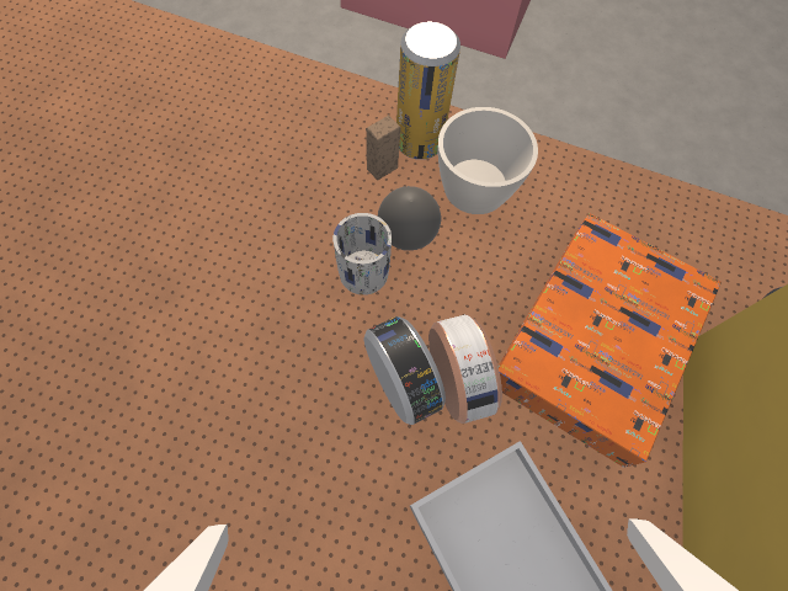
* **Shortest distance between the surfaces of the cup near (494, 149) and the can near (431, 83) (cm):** 0.9
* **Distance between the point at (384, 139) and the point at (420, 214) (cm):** 9.0
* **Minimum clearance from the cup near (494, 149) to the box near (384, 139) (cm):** 3.9
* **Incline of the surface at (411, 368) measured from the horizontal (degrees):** 16
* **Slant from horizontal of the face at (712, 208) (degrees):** 0
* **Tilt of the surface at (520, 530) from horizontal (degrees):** 0
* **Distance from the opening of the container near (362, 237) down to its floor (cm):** 6.2
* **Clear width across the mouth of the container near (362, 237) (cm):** 4.4
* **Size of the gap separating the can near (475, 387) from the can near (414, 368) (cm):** 0.6
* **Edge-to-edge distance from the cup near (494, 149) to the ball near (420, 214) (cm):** 2.1
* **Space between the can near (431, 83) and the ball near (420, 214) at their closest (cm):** 6.2
